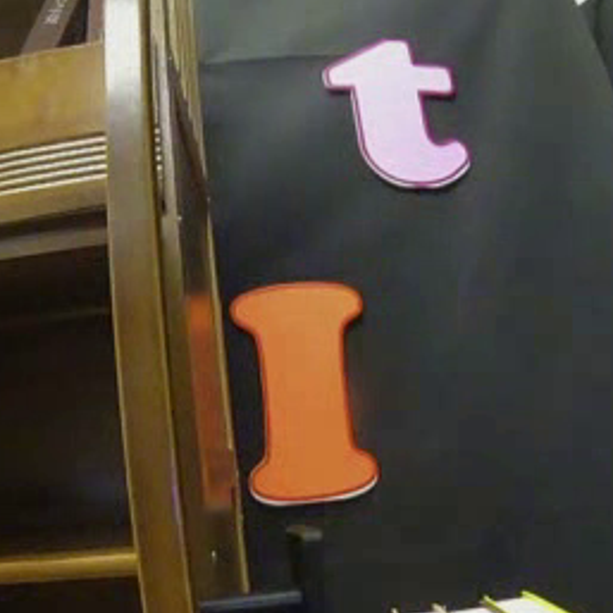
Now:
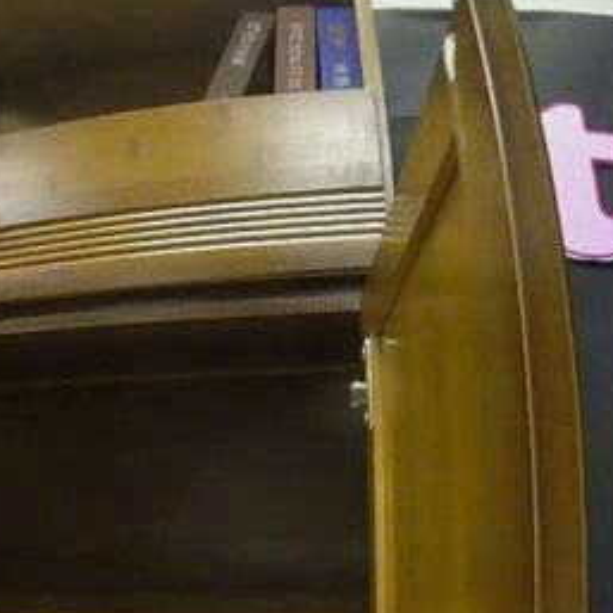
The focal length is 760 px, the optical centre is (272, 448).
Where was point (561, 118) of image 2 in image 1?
[387, 53]
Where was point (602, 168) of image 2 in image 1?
[429, 99]
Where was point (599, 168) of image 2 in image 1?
[426, 99]
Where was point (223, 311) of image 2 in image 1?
[11, 254]
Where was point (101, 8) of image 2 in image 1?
out of view
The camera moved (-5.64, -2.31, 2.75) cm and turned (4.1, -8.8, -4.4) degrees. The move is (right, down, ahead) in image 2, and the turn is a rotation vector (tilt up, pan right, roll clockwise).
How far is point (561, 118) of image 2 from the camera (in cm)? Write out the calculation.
In image 1: (387, 53)
Lens distortion: too large to triangulate
Depth by eye ≈ 100.0 cm
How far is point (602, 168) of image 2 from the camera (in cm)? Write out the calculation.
In image 1: (429, 99)
Lens distortion: too large to triangulate
Depth by eye ≈ 98.3 cm
